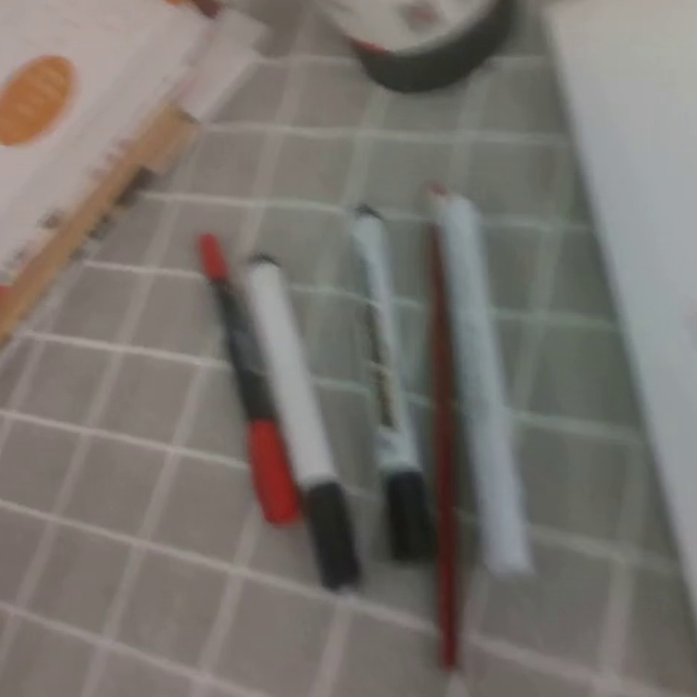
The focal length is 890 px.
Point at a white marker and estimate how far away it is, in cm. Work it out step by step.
Location: (479, 367)
Edge pixels: (459, 383), (503, 376)
Size in the image = sqrt((503 - 459)^2 + (383 - 376)^2) = 45 px
Actual size: about 1.7 cm
Depth = focal length * actual size / size in the image = 890 * 1.7 / 45 = 33.6 cm
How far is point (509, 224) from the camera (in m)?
0.370
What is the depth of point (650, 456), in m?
0.312
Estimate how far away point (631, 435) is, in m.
0.317
